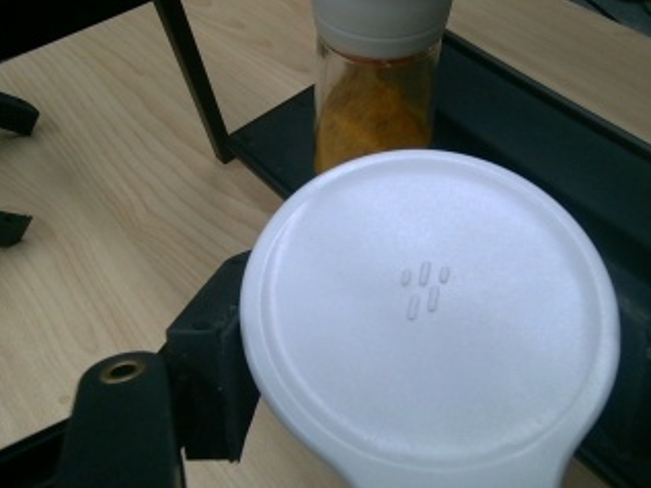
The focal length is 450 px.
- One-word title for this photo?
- Jars
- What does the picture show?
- A close view of a white-lidded container by a black gripper, with a clear jar of orange-yellow powder behind it on a dark rack or tray over a wood-grain surface.
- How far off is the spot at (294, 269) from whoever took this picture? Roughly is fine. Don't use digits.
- six centimetres
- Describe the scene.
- A round white lid with small raised marks on top fills much of the view, next to a black gripper. Behind it, a clear jar with a pale lid holds an orange-yellow powder and stands on a dark rack or tray. The surface below is light wood grain.
